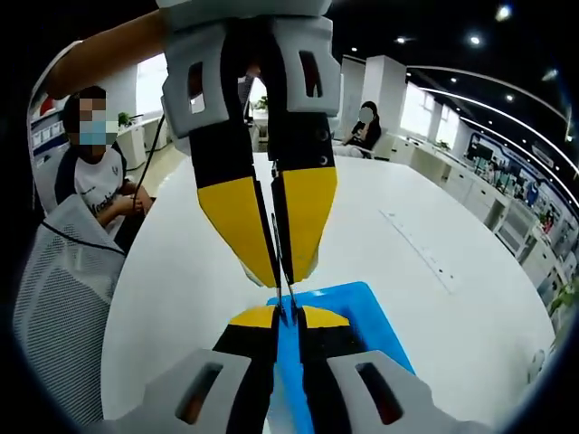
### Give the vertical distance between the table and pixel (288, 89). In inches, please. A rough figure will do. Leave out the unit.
9

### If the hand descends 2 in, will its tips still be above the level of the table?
Yes.

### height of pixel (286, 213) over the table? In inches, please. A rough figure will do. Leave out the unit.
7

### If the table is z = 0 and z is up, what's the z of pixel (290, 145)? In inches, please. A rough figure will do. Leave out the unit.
8

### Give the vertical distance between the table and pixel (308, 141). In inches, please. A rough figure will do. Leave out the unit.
8

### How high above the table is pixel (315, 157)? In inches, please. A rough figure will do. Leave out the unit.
8

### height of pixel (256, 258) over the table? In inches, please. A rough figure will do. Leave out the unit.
7

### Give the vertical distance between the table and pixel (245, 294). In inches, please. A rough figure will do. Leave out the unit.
0

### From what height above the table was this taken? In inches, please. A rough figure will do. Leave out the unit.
9

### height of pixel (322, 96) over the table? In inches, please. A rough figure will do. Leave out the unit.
9

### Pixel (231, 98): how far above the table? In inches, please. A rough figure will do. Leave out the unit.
9

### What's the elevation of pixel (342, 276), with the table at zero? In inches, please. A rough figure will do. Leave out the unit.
0

